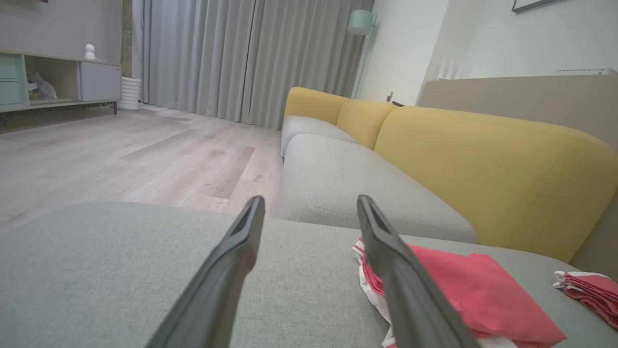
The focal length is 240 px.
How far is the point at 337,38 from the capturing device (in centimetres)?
328.0

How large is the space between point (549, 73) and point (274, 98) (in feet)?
9.820

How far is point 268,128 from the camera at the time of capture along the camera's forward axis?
3495 mm

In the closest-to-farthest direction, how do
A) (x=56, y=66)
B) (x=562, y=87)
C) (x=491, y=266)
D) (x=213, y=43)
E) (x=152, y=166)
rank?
1. (x=491, y=266)
2. (x=562, y=87)
3. (x=152, y=166)
4. (x=56, y=66)
5. (x=213, y=43)

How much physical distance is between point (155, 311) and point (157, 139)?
2035mm

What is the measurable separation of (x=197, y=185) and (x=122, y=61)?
2343mm

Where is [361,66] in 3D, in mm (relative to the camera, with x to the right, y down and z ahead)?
(750, -1678, 3331)

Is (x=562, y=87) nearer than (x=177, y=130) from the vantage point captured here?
Yes

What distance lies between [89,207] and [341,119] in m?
2.483

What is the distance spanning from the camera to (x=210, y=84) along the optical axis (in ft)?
10.814

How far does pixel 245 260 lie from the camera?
0.080 meters

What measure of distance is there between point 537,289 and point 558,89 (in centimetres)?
92.8

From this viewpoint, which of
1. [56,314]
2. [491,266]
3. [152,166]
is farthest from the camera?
[152,166]

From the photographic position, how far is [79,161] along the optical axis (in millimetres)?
1226

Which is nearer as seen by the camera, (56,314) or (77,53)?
(56,314)

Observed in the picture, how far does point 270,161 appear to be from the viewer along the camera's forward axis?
201.4cm

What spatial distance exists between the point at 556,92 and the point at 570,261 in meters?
0.622

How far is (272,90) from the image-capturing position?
11.215ft

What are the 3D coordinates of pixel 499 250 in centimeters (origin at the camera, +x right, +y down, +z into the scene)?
(42.6, 14.7, 51.1)

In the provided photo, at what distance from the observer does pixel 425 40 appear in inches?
70.61

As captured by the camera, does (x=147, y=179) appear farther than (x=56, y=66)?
No

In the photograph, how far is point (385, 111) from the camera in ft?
5.422

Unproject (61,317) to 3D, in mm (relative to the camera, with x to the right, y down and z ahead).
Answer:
(-202, 109, 179)
